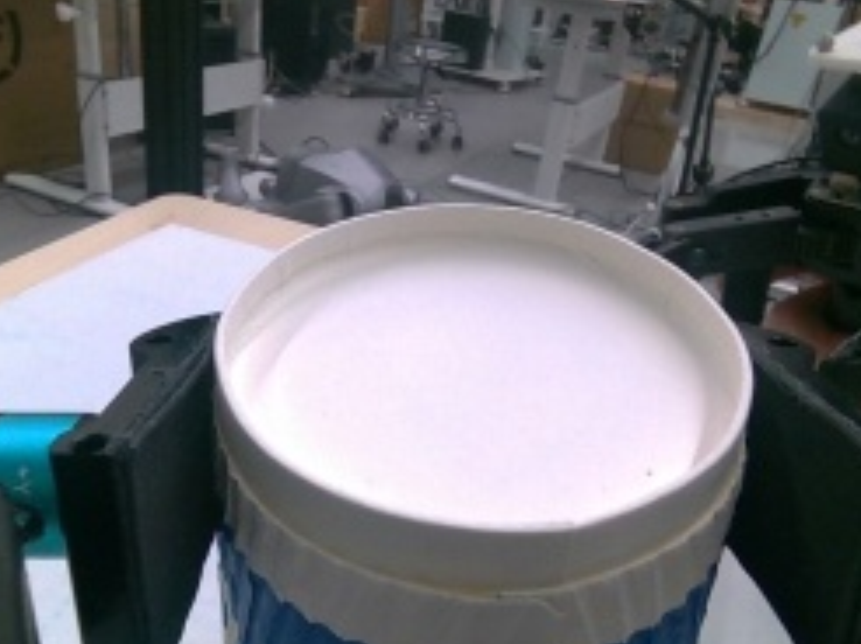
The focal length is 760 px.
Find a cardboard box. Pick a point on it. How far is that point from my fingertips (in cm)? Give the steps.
Where the fingertips would meet: pixel (462, 401), depth ~ 11.2 cm
Cardboard box: pixel (645, 127), depth ~ 317.2 cm
Forward = object depth - fingertip depth = 317.2 - 11.2 = 306.0 cm
Right of the fingertips ~ 106.2 cm
Down from the fingertips ~ -96.4 cm
Total distance = sqrt(forward**2 + right**2 + down**2) = sqrt(306.0**2 + 106.2**2 + (-96.4)**2) = 337.9 cm
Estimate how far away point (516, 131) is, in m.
3.756
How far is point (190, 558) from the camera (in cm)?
8.7
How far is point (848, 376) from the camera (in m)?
0.218
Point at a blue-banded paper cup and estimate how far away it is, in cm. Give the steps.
Position in the image: (488, 379)
Edge pixels: (229, 493), (733, 493)
Apparent size = 733 - 229 = 504 px
True size ~ 5.4 cm
Distance = focal length * true size / apparent size = 760 * 5.4 / 504 = 8.1 cm
